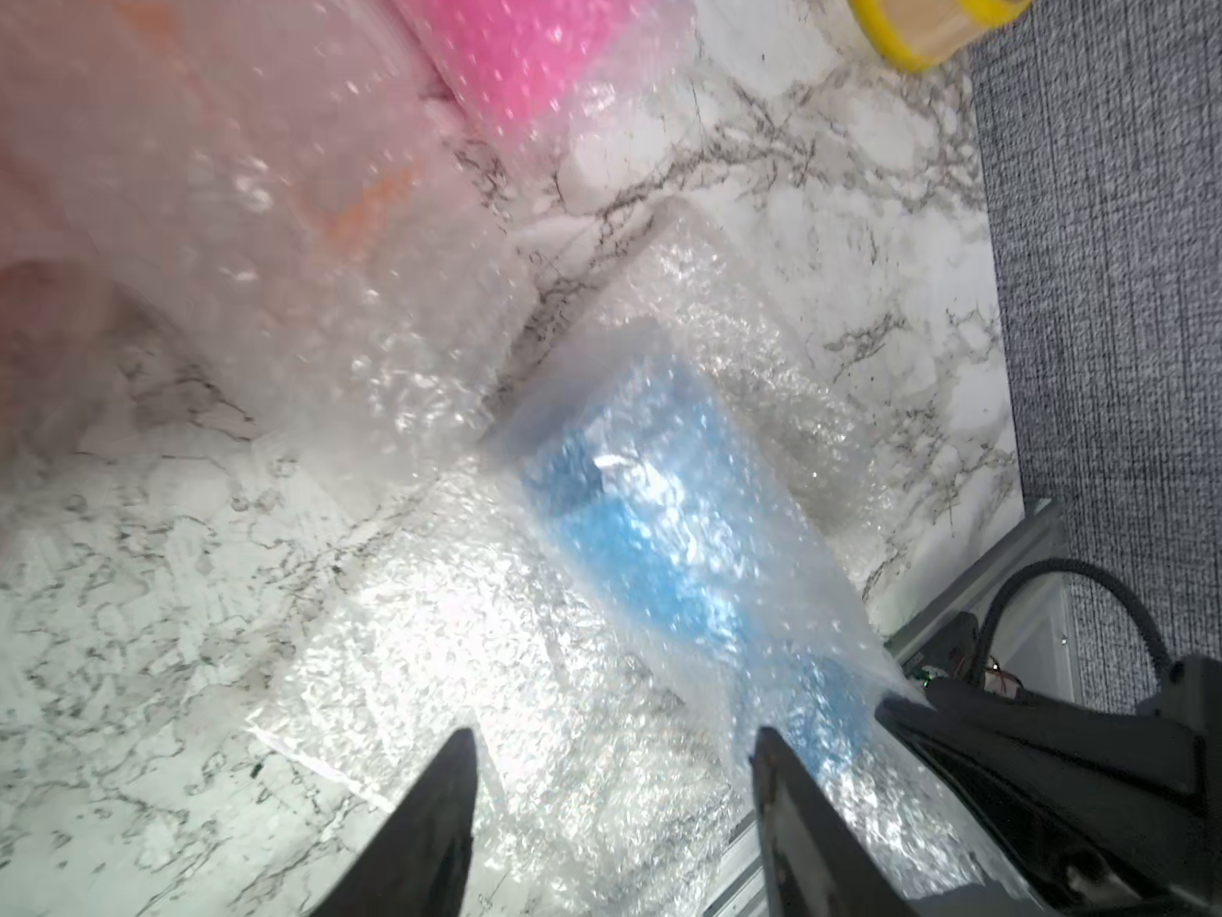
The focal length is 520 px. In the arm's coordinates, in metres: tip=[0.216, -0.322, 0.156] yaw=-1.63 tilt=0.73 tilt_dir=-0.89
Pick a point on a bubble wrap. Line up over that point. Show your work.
Bubble wrap: at (543, 49)
Spot straight below the gripper: (416, 591)
Gap right in the image ≈ 0.027 m
Gap up in the image ≈ 0.177 m
Image right, in the arm's axes = (cos(yaw), sin(yaw)) = (cos(-1.63), sin(-1.63)) = (-0.059, -0.998)
Image up, in the arm's axes = (-sin(yaw), cos(yaw)) = (0.998, -0.059)
Move = gap right · image right + gap up · image up = 0.027 · (-0.059, -0.998) + 0.177 · (0.998, -0.059) = (0.175, -0.037) m
Target = tip + move = (0.216, -0.322) + (0.175, -0.037) = (0.391, -0.359) m
Length of the move = √(0.175² + (-0.037)²) = 0.179 m
Already lined up (within 0.02 m)? 0.179 ≥ 0.02, so no
